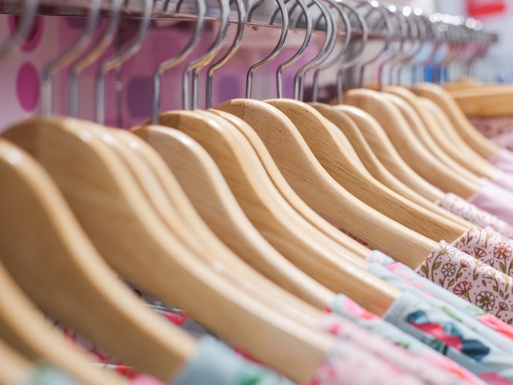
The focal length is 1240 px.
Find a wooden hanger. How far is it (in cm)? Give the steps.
Location: (278, 213)
Edges: (177, 111), (378, 312)
Size in pixels = sqrt((378 - 177)^2 + (312 - 111)^2) = 284 px
Physical size: about 13.1 cm
Depth = focal length * physical size / size in pixels = 1240 * 13.1 / 284 = 57.2 cm
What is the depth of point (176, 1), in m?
0.59
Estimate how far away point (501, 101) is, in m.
0.97
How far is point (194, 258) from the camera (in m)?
0.51
